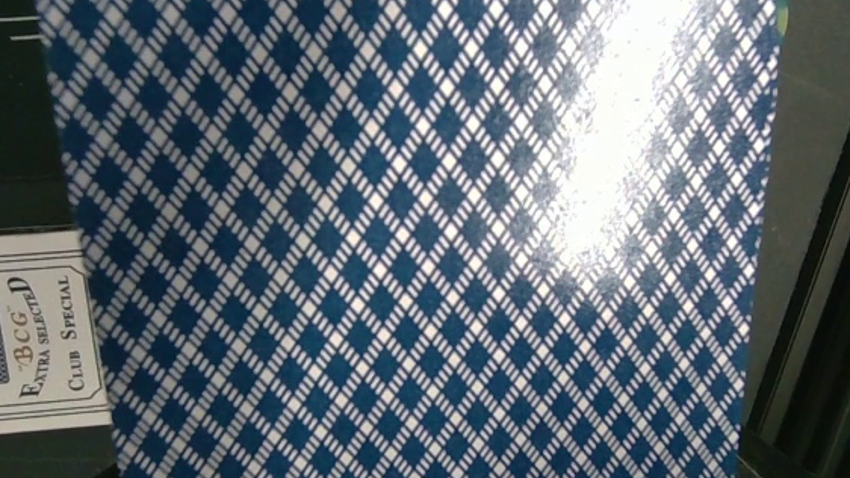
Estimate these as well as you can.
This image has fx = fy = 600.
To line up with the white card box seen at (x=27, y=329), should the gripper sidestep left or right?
left

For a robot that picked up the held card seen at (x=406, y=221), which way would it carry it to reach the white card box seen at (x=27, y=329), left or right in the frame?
left

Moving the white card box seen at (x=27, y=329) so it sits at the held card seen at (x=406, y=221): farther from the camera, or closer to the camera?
closer

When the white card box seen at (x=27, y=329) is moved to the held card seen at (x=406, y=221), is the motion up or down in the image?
up

